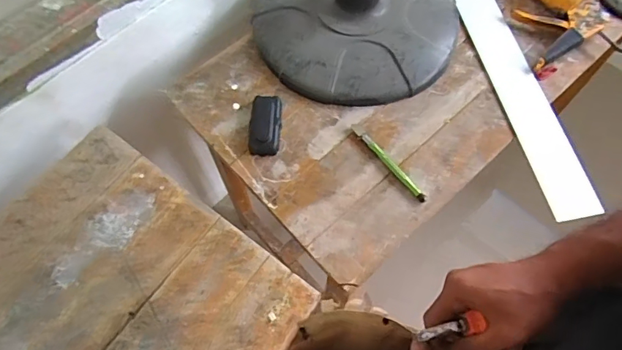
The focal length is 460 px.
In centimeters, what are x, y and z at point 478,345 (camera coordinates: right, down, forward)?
(14.5, 14.8, 40.3)

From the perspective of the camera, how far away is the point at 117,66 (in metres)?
0.842

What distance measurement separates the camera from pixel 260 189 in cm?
75.8

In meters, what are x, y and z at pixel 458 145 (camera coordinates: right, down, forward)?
(0.251, -0.049, 0.787)

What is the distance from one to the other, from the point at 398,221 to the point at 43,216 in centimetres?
54.8

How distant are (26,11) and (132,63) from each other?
19.0 centimetres

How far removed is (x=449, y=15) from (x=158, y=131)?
818 millimetres

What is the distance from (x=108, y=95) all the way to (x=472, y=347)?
770mm

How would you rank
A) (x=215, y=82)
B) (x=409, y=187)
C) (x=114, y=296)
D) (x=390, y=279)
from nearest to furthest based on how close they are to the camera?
1. (x=114, y=296)
2. (x=409, y=187)
3. (x=215, y=82)
4. (x=390, y=279)

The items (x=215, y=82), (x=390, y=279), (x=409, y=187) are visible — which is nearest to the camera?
(x=409, y=187)

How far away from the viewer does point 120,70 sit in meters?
0.856

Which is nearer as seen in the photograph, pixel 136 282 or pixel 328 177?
pixel 136 282

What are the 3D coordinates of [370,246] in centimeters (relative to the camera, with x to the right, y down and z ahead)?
(9.2, 10.9, 71.2)

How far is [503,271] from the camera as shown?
41.9 centimetres

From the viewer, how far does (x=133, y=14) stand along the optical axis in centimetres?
78.1

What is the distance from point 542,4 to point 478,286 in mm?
758

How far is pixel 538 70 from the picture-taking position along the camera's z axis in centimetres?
84.9

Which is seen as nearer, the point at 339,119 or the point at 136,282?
the point at 136,282

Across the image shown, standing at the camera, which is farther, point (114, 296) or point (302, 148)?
point (302, 148)

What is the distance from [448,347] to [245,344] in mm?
304

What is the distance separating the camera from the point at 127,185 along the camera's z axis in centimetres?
74.0

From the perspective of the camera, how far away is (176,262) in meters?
0.688

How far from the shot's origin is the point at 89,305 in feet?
2.158
